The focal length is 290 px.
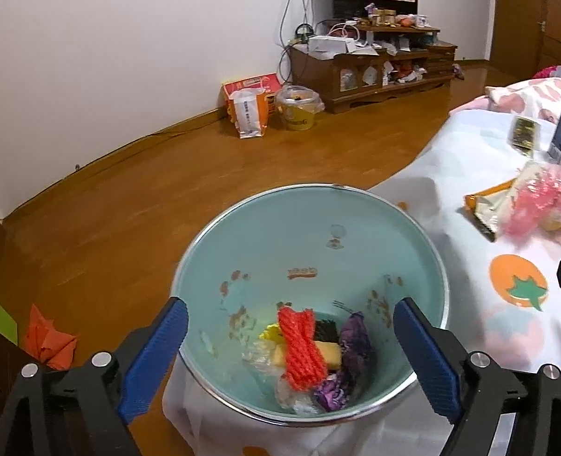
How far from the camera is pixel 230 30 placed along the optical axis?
4.886 ft

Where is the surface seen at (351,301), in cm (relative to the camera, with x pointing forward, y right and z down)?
(37.9, 9.8, 10.1)

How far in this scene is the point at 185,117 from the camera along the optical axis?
174.3cm

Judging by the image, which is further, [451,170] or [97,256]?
[97,256]

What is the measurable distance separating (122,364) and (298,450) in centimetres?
35.7

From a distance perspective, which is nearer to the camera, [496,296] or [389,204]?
[496,296]

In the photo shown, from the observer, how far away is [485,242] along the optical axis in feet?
0.651

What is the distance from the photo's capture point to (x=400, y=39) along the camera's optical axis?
66.01 inches

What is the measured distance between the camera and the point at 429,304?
0.209m

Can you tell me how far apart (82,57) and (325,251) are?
1.764 m

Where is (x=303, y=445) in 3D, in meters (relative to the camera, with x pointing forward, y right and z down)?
(0.301, 0.028, 0.290)

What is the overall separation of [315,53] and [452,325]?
176.1 centimetres

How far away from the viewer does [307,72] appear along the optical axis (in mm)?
1701

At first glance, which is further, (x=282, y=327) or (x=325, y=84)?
(x=325, y=84)

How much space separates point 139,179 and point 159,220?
1.397 ft

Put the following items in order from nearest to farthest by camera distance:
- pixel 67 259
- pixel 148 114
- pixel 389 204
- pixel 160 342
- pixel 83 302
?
pixel 160 342 → pixel 389 204 → pixel 83 302 → pixel 67 259 → pixel 148 114

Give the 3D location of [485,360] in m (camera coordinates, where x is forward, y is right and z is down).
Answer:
(0.062, 0.060, 0.039)

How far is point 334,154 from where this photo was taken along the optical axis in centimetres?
141.4

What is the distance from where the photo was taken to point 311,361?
283 millimetres

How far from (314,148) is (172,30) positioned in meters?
1.130

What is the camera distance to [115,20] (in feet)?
3.642

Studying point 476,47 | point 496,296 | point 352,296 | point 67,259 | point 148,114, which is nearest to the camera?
point 496,296

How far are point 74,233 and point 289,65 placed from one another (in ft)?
5.762
